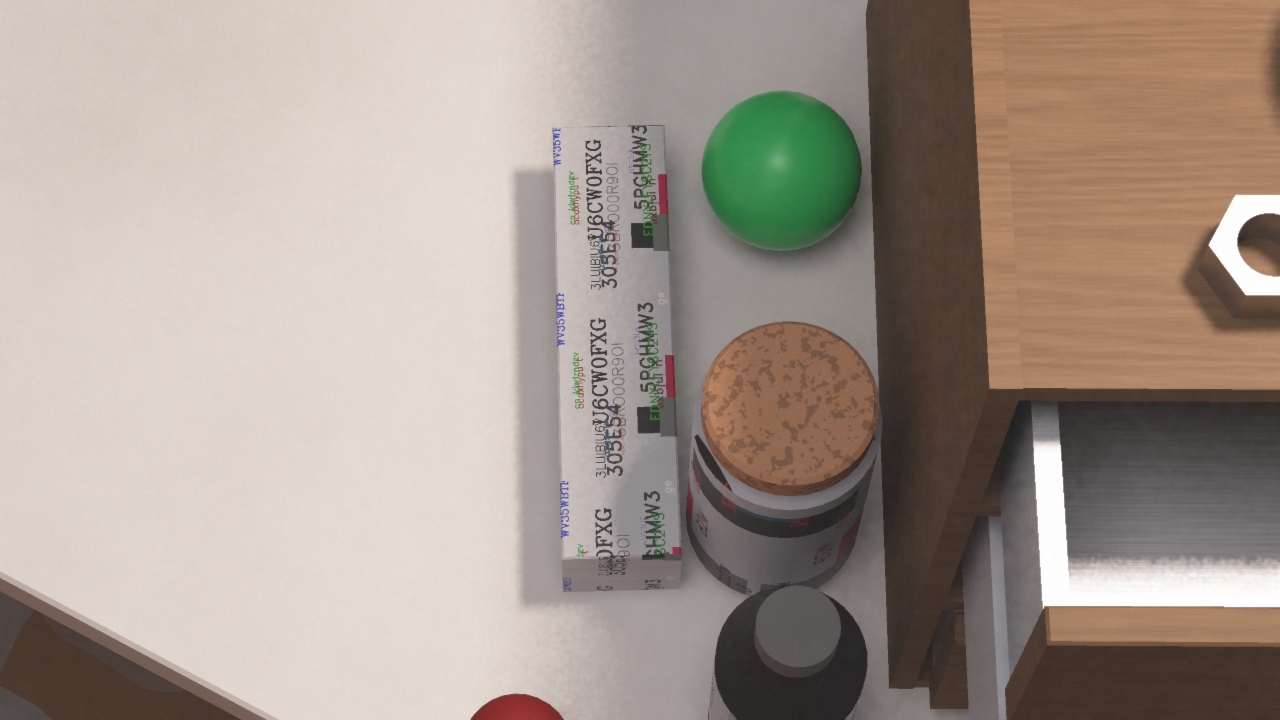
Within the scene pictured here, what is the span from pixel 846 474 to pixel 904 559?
2.25 inches

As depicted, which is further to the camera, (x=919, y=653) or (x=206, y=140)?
(x=206, y=140)

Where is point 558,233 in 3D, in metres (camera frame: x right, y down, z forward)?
(-0.033, -0.052, 1.100)

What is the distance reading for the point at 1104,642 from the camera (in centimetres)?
76.7

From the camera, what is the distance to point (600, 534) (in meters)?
1.049

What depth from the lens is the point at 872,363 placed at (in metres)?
1.125

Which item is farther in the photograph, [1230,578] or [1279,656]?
[1230,578]

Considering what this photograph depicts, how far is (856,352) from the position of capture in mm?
986

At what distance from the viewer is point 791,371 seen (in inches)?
38.63

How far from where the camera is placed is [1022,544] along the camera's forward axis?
828 mm

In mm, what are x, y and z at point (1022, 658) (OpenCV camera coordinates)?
(116, 90, 814)

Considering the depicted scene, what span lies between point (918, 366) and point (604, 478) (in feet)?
0.494

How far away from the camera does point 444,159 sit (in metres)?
1.160

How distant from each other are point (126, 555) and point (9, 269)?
0.460 ft

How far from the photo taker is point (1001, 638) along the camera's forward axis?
0.888m

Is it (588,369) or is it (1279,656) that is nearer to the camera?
(1279,656)

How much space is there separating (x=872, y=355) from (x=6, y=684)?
0.845 metres
